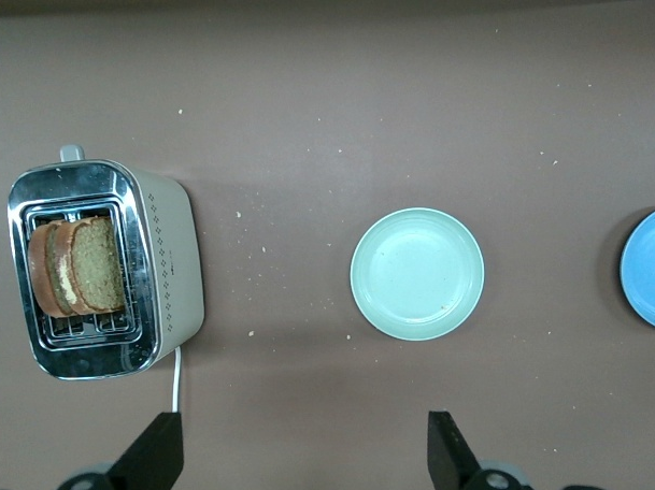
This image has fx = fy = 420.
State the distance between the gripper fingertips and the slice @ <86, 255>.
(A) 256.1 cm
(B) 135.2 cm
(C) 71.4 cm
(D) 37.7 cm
(D)
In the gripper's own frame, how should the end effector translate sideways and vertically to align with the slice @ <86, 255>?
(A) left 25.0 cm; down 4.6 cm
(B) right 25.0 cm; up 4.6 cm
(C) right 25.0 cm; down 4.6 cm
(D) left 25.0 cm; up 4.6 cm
(D)
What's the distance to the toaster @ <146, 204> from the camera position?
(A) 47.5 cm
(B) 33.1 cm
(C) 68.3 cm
(A)
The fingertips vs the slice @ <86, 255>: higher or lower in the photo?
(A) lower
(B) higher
(A)
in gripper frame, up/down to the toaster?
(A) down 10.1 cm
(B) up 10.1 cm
(B)
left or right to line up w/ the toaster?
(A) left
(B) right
(A)
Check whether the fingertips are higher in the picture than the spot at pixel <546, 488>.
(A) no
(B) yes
(B)
